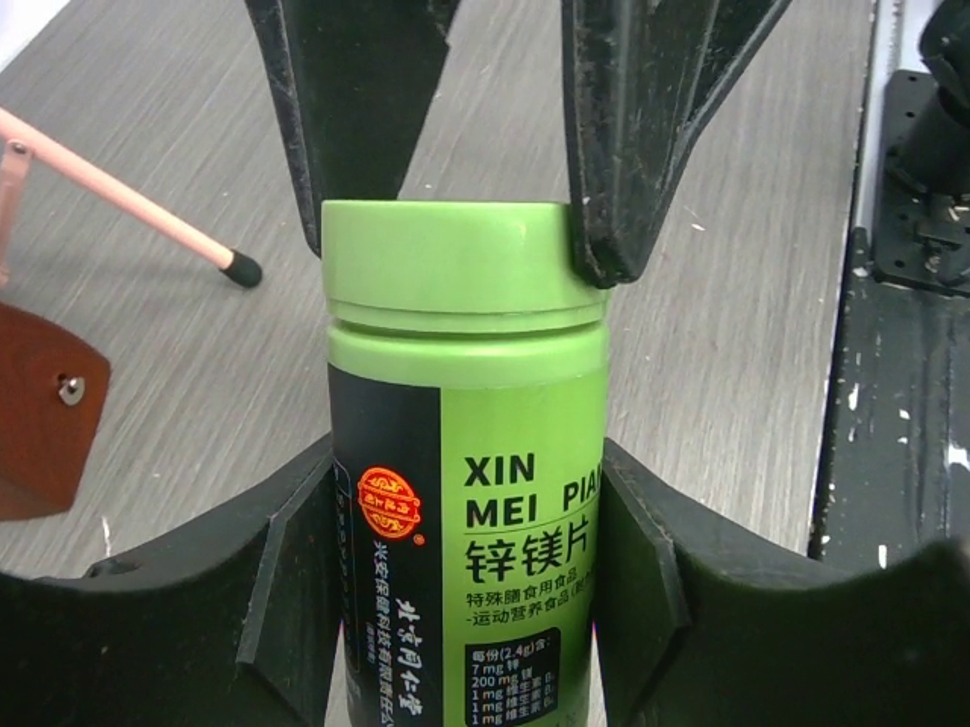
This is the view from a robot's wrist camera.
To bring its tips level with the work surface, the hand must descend 224 millimeters.
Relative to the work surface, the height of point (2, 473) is 50 millimeters.
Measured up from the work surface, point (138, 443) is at 0 millimeters.
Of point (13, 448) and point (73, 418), point (73, 418) is lower.
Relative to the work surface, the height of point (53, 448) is 28 millimeters.
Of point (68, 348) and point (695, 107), point (68, 348) is lower.
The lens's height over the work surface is 365 millimeters.
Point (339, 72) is 285 millimeters above the work surface.
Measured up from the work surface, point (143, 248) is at 0 millimeters.
